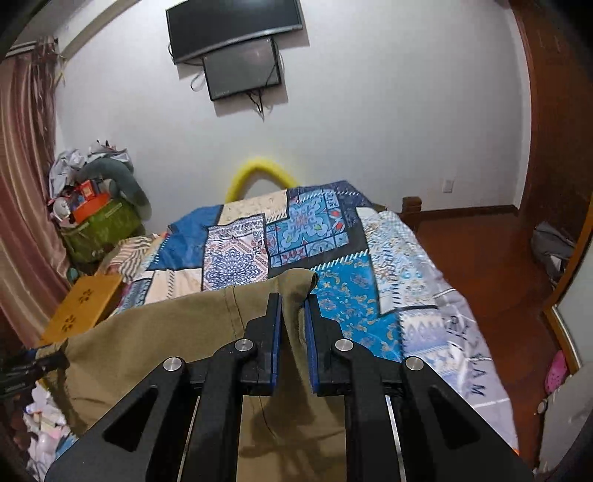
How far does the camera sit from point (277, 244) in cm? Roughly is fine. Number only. 55
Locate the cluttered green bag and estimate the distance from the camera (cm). (100, 226), 108 cm
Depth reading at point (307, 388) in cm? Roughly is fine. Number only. 12
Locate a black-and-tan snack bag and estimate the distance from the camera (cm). no black-and-tan snack bag visible
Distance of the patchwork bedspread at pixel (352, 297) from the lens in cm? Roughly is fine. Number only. 40
